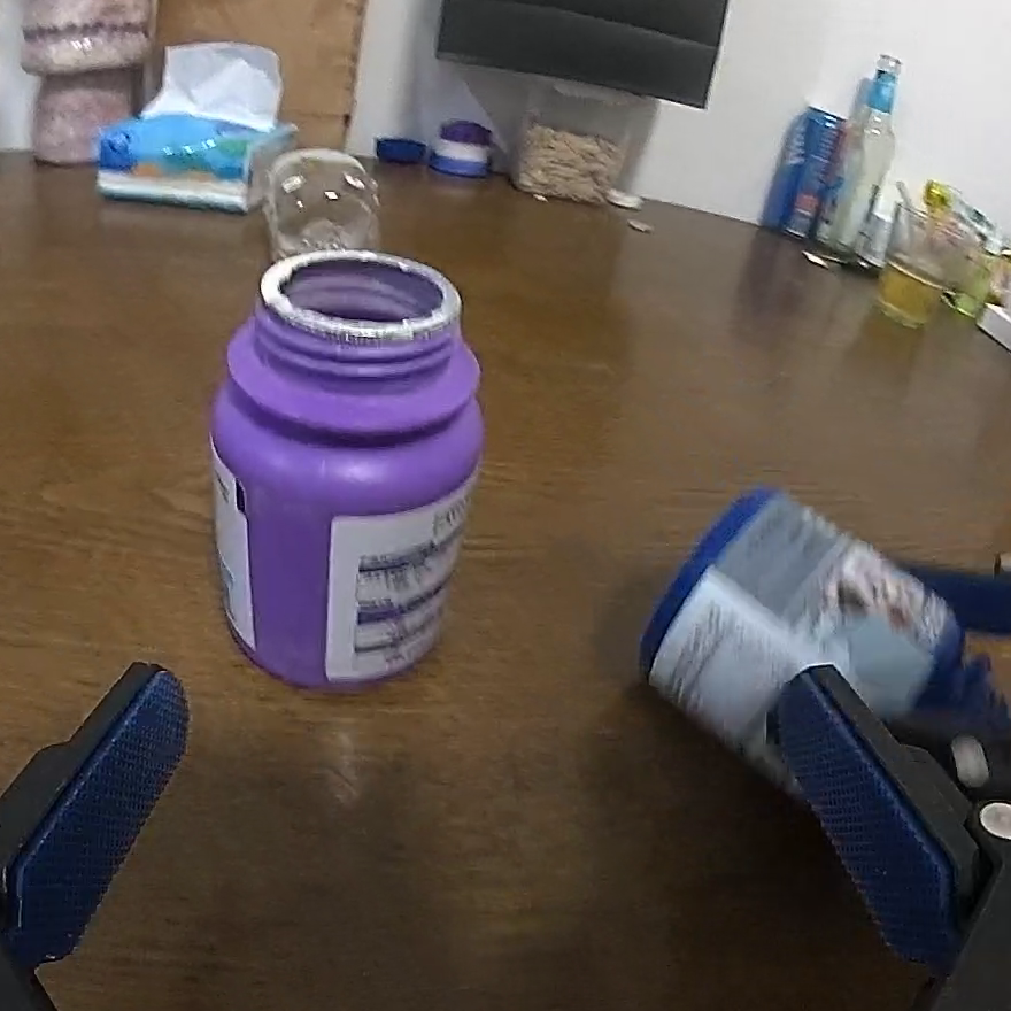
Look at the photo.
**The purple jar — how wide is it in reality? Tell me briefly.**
Just about 57 mm.

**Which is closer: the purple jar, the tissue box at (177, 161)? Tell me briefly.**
Looks like the purple jar.

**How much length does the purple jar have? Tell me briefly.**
Somewhere around 105 mm.

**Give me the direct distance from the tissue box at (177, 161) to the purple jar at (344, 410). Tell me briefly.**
Approximately 424 mm.

